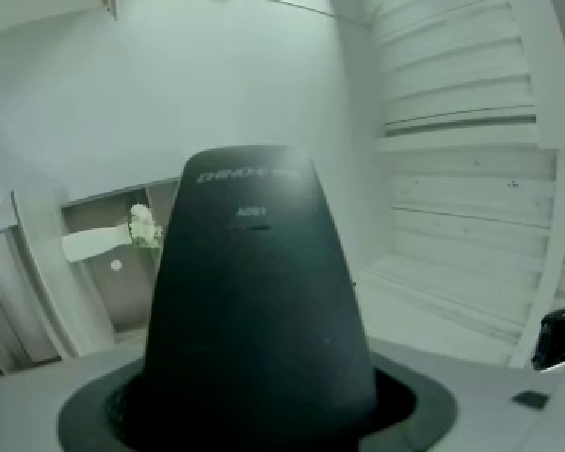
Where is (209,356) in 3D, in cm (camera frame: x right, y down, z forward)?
(-2.4, 4.4, 6.8)

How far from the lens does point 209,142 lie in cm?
99.9

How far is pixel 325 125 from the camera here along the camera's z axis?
1.364 m

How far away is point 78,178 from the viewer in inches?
27.93

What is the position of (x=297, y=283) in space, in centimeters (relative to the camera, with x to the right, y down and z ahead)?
(0.6, 2.2, 8.6)

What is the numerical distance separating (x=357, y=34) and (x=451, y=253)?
181.8 cm

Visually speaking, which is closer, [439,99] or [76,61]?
[76,61]

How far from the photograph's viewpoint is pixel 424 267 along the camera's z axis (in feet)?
5.832

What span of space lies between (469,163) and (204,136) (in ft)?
5.419

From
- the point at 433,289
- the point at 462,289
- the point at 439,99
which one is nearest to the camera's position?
the point at 439,99

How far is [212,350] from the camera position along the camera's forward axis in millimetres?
69

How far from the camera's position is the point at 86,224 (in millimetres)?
754

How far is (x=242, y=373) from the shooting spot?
0.218 ft

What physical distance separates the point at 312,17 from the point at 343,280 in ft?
5.850

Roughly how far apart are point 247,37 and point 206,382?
1.420 m

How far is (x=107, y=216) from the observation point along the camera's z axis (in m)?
0.803

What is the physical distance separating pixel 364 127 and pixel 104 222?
171.4 centimetres

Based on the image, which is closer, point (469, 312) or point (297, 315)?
point (297, 315)

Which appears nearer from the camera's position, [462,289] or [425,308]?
[462,289]

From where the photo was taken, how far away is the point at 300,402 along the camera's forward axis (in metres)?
0.063

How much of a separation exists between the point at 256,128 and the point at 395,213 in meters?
1.423

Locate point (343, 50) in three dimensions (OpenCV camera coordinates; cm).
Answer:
(44.7, -123.0, 136.4)

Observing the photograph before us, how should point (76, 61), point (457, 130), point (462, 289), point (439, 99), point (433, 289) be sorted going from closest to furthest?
1. point (76, 61)
2. point (457, 130)
3. point (439, 99)
4. point (462, 289)
5. point (433, 289)
